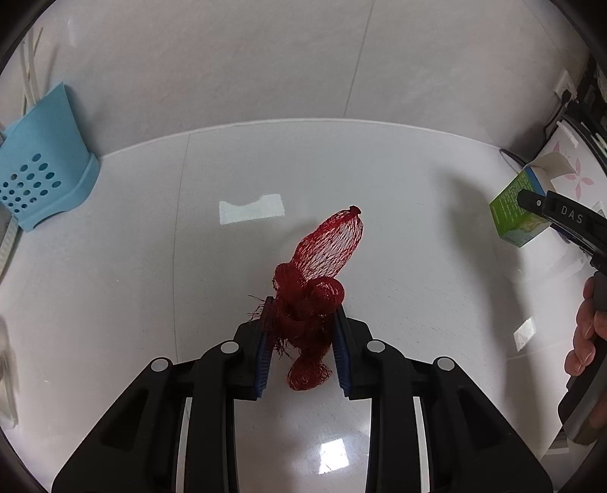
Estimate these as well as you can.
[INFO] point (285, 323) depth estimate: 0.098 m
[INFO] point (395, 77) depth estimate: 0.216 m
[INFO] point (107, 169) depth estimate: 0.194 m
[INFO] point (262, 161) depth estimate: 0.213 m
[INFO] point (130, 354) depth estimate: 0.118 m
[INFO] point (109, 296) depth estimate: 0.134 m
